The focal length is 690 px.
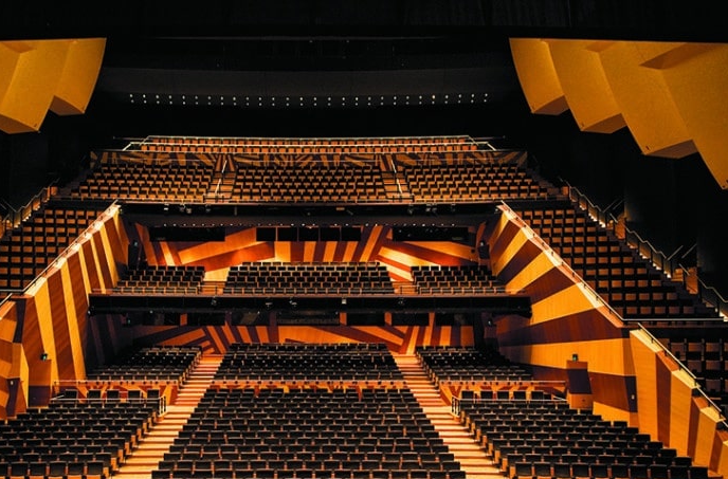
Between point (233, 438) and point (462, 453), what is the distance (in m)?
4.40

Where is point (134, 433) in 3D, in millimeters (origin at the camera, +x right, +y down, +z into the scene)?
(-4510, 3817, 13021)

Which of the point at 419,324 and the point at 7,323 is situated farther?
the point at 419,324

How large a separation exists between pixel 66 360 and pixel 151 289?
11.9 ft

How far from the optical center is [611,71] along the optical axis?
699 inches

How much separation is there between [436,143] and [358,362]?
10.9m

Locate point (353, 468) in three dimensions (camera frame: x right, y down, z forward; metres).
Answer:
(-0.16, 3.59, 10.59)

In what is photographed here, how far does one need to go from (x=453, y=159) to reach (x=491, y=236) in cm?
453

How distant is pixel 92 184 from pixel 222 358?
27.1 feet

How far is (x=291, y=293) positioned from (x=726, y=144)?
477 inches

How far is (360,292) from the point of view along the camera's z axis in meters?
21.6

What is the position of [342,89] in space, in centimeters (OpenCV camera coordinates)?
(-84, -559, 2591)

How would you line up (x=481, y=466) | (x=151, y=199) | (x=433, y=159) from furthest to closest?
(x=433, y=159) > (x=151, y=199) > (x=481, y=466)

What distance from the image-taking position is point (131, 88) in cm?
2500

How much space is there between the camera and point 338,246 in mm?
27101

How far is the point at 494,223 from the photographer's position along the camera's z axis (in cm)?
2505

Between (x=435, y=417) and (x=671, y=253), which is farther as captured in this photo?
(x=671, y=253)

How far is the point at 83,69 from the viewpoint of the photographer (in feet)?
72.7

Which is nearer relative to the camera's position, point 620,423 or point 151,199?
point 620,423

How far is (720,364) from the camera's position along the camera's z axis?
48.5 ft

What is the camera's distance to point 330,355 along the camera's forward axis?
2217 cm

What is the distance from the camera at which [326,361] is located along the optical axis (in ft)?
70.4

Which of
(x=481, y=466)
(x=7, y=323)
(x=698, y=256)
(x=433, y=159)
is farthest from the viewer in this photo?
(x=433, y=159)
